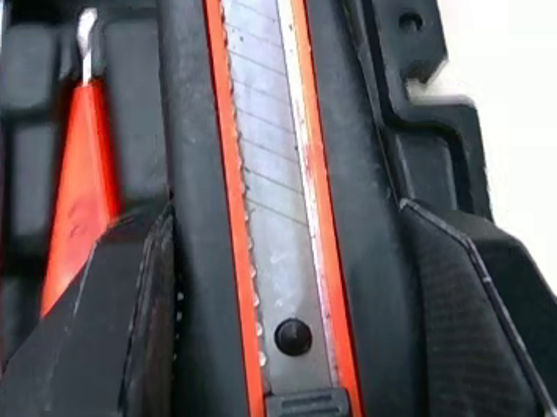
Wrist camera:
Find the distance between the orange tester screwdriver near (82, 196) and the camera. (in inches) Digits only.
4.5
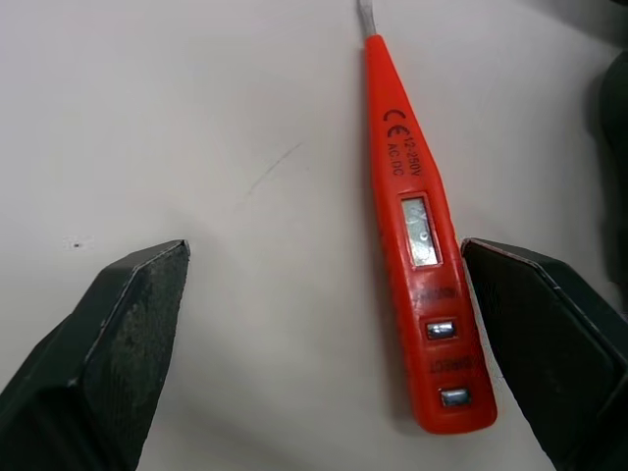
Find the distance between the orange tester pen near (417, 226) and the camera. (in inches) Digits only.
3.8
